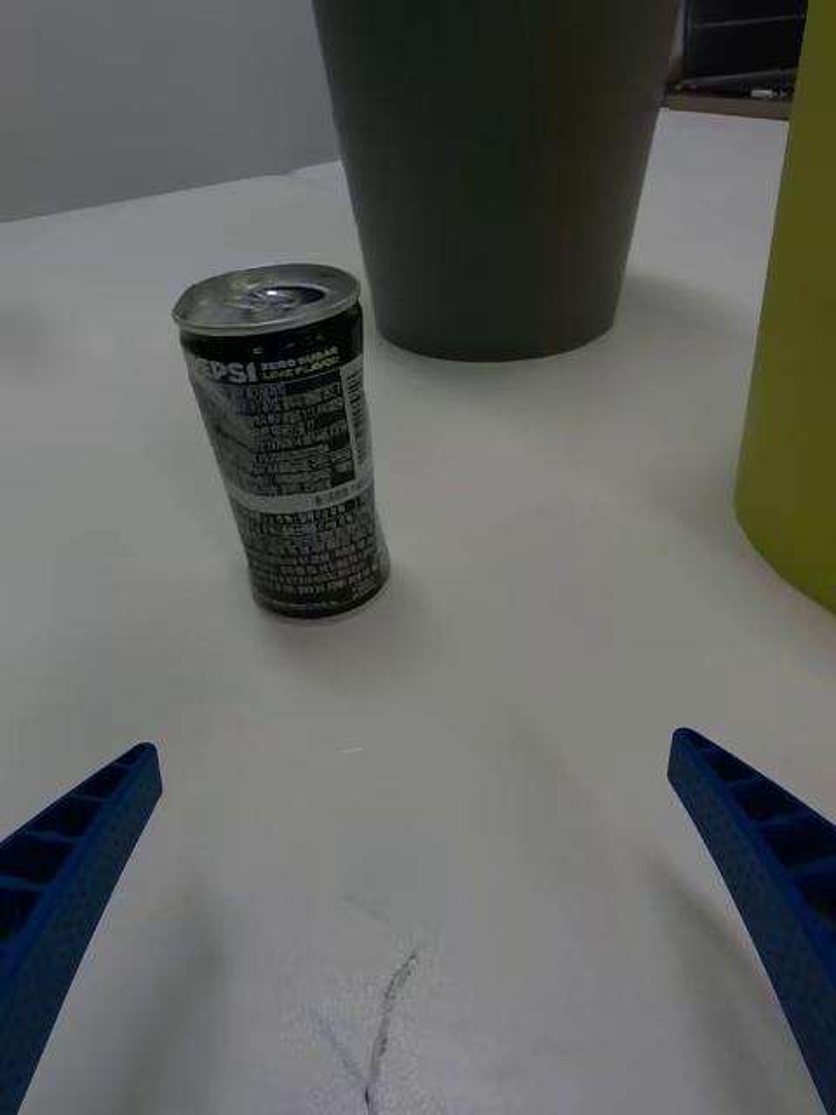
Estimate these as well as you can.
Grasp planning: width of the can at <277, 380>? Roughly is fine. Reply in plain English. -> It measures about 45mm.
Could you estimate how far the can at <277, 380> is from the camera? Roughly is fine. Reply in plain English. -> 177mm.
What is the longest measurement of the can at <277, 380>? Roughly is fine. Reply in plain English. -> I'd say 110mm.
